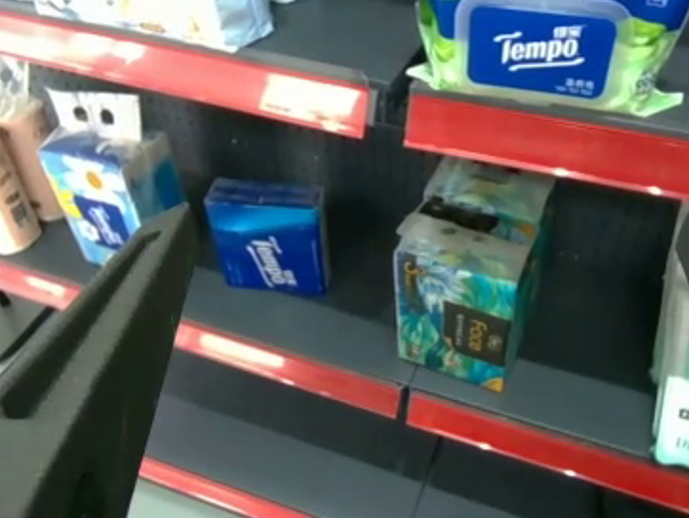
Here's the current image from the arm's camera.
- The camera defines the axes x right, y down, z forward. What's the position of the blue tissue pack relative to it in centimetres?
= (-15.5, -5.0, 77.3)
